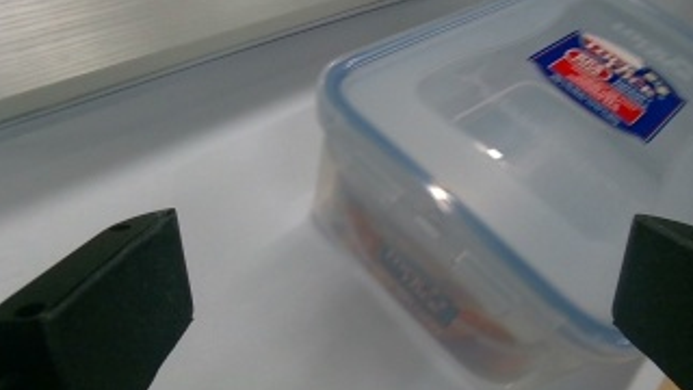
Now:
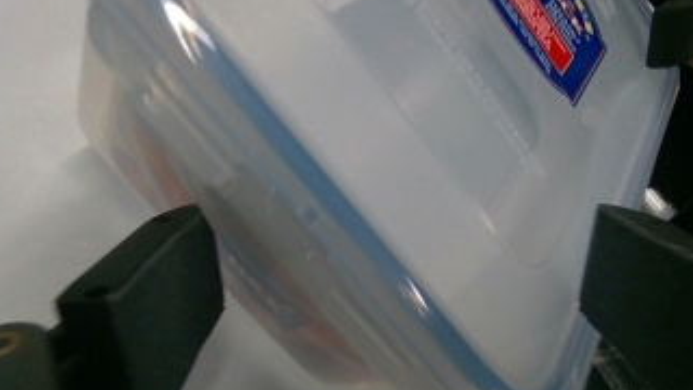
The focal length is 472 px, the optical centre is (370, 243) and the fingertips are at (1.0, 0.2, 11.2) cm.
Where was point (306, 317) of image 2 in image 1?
[456, 307]
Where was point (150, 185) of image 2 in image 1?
[354, 241]
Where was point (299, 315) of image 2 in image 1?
[451, 306]
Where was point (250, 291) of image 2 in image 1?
[417, 300]
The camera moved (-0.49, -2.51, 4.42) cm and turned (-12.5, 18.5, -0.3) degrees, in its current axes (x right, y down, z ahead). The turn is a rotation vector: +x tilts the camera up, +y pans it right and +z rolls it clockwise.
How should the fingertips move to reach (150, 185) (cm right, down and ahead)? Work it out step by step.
Match in image 1: (354, 241)
Lens distortion: small
Corrected for the turn = (354, 241) rotated by (12.5, -18.5, 0.3) degrees = (191, 131)
Disparity in y = 131 − 185 = -54 px
Pixels from centre = 131 − 243 = -112 px
Depth = (focal length × move down − pixels from centre × move ahead) ÷ disparity = (472 × (-2.51) − (-112) × 4.42) ÷ (-54) = (-1184.72 − (-495.04)) ÷ (-54) = -689.68 ÷ (-54) = 12.8 cm
Right of the camera = (x − centre x) × depth ÷ focal length = (150 − 370) × 12.8 ÷ 472 = -6.0 cm
Down from the camera = (y − centre y) × depth ÷ focal length = (185 − 243) × 12.8 ÷ 472 = -1.6 cm
Offset = (right, down, depth) − fingertips = (-6.0, -1.6, 12.8) − (1.0, 0.2, 11.2) = (-7.0, -1.8, 1.6) cm
Between the fingers? no
